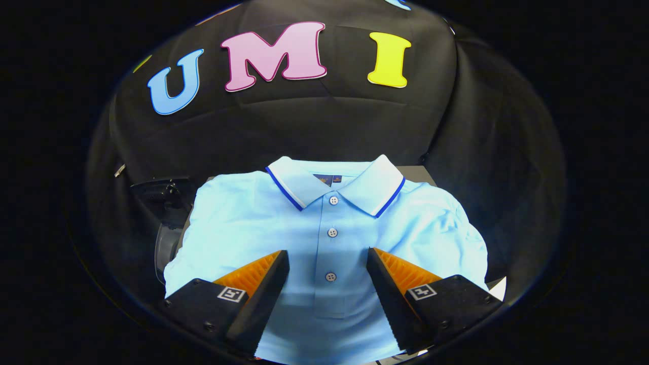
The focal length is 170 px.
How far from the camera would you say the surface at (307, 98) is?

50.0 cm or so.

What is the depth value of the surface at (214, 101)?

42.3 cm or so.

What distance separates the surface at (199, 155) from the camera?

56.5 cm.

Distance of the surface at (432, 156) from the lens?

I'd estimate 70.9 cm.

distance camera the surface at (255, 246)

Maybe 15.4 cm.

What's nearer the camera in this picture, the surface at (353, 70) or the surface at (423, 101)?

That would be the surface at (353, 70).

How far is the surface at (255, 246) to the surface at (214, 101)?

Looks like 62.7 cm.

